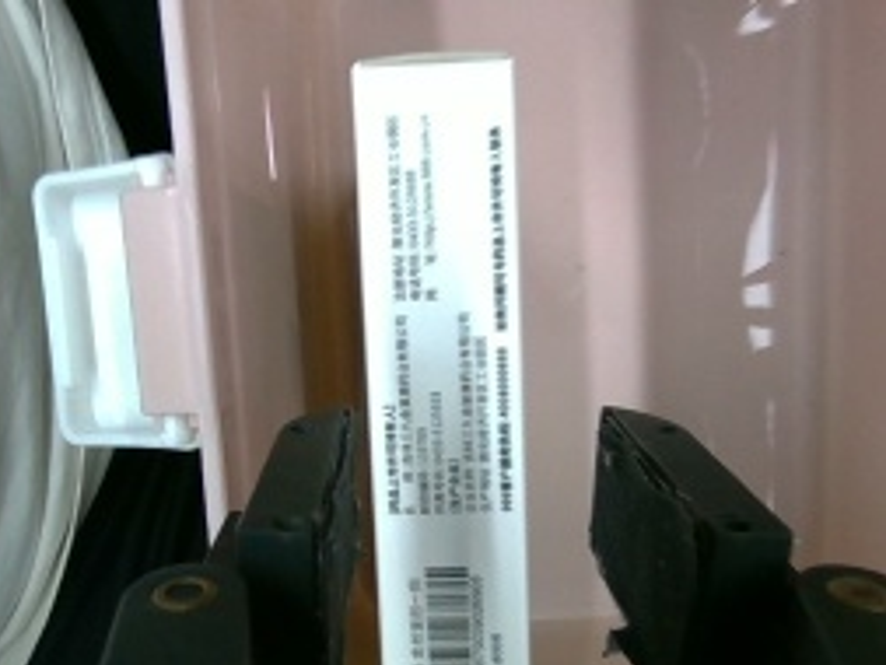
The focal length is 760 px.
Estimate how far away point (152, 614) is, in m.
0.07
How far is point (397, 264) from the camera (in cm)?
13.4
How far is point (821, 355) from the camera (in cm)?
23.0
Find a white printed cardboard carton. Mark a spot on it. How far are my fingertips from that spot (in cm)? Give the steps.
Where the fingertips would meet: pixel (468, 463), depth ≈ 11.2 cm
White printed cardboard carton: pixel (439, 351), depth ≈ 13.5 cm
Forward = object depth - fingertip depth = 13.5 - 11.2 = 2.3 cm
Right of the fingertips ≈ -0.3 cm
Down from the fingertips ≈ -1.8 cm
Straight-line distance = √(forward² + right² + down²) = √(2.3² + (-0.3)² + (-1.8)²) = 2.9 cm
